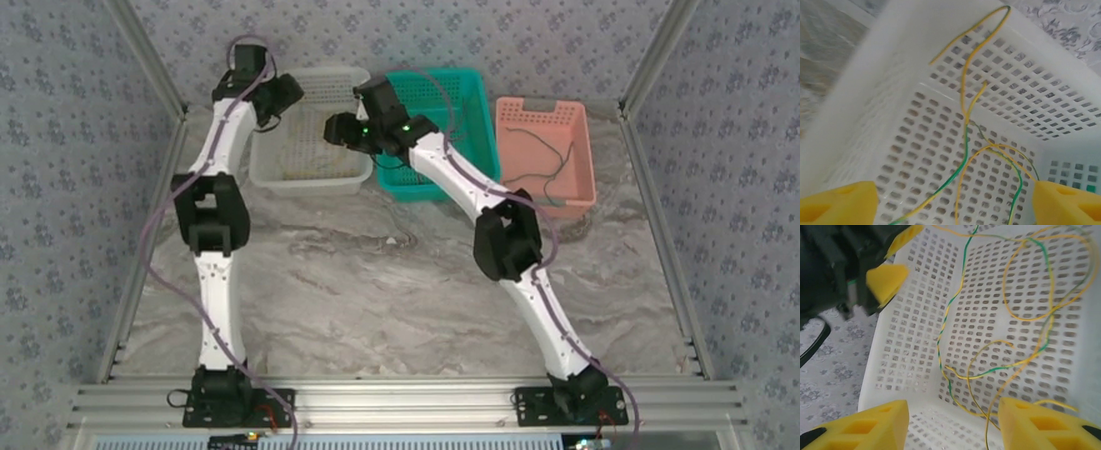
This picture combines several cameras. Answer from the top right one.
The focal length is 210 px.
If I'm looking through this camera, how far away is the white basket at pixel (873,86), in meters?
Approximately 0.102 meters.
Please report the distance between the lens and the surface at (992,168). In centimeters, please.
Approximately 23.7 centimeters.
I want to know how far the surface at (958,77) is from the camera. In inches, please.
Approximately 8.0 inches.
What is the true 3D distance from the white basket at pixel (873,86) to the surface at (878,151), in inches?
Approximately 3.9 inches.
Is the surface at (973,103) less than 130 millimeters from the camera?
No.
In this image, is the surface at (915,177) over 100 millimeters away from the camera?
Yes.
